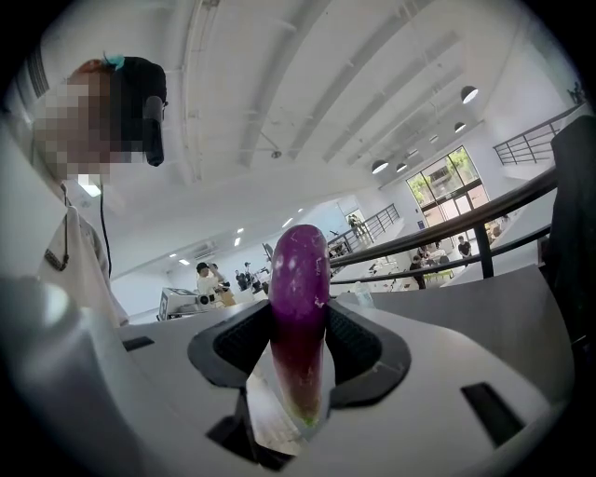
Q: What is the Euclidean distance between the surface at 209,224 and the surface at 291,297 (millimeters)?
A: 3002 mm
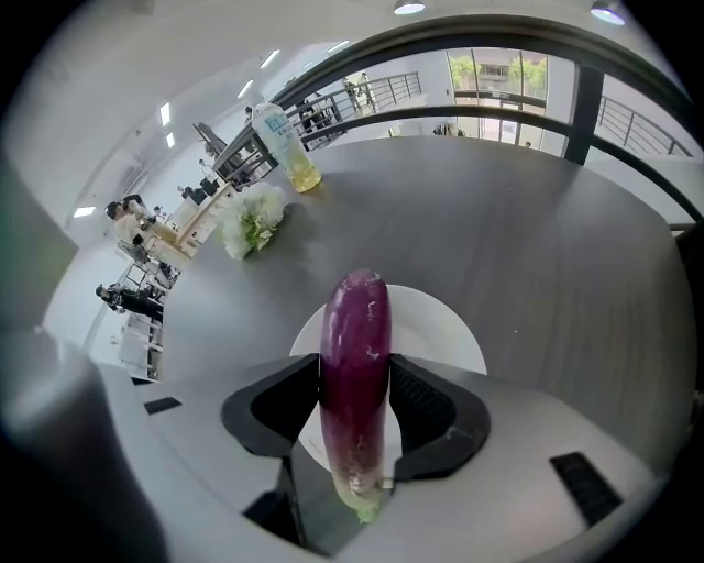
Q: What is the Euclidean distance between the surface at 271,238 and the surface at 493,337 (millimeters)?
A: 340 mm
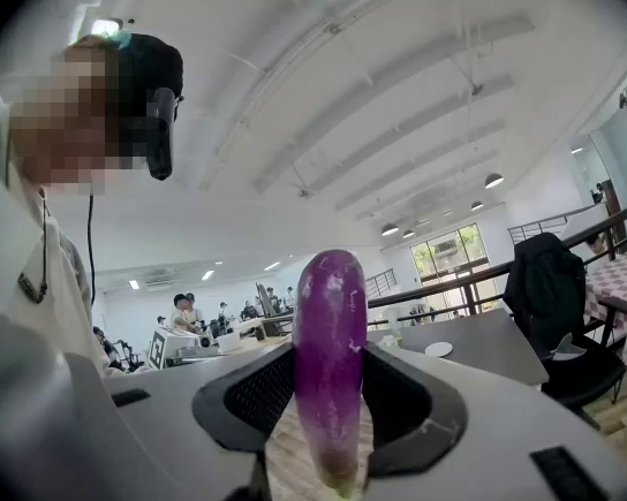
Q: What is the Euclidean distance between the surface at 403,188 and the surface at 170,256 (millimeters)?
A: 6232 mm
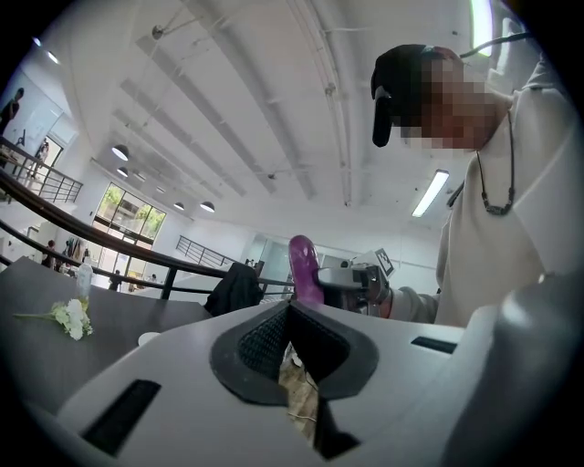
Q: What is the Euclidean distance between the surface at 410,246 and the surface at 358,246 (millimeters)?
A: 1272 mm
